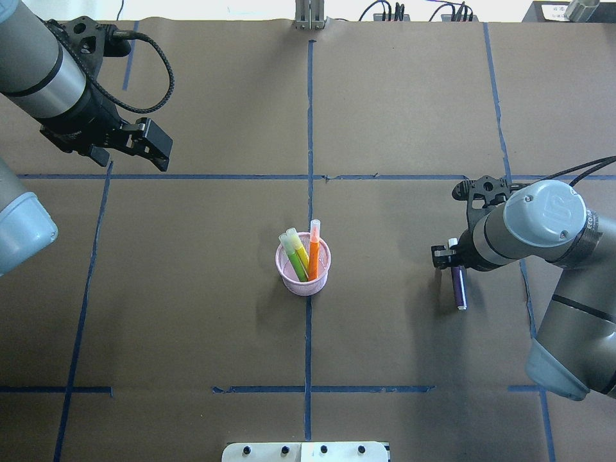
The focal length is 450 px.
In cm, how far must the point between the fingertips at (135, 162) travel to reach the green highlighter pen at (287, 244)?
26.1
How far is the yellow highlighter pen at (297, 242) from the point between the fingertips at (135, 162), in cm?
27.7
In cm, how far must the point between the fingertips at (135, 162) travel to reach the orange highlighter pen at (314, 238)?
29.3
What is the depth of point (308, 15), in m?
0.995
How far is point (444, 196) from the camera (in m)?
0.888
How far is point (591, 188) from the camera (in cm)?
89.3
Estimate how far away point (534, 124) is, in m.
0.942
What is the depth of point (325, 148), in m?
0.924
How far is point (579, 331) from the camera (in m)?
0.524
